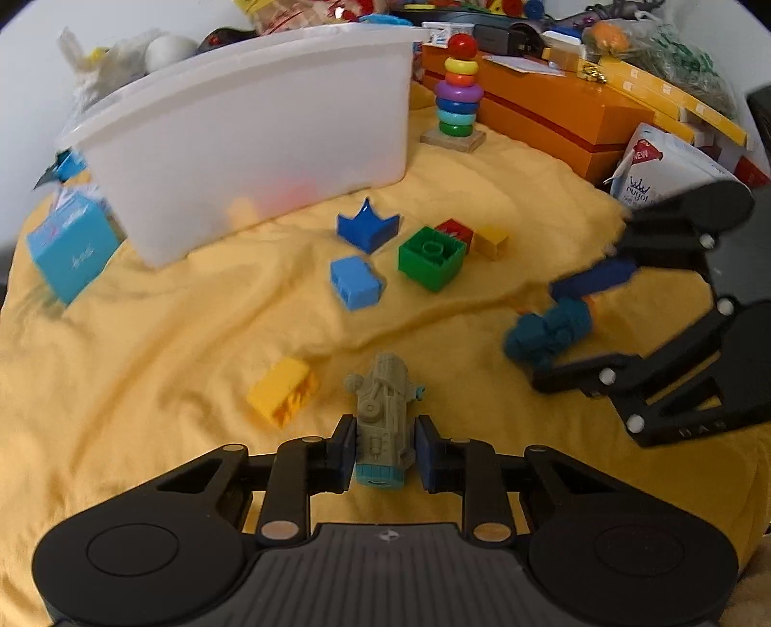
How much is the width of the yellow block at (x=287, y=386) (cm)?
2cm
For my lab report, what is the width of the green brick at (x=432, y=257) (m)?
0.04m
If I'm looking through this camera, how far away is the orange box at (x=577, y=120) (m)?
0.27m
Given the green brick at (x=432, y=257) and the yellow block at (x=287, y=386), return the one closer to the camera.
The yellow block
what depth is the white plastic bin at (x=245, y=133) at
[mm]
199mm
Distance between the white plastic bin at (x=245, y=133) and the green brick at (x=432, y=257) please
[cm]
15cm
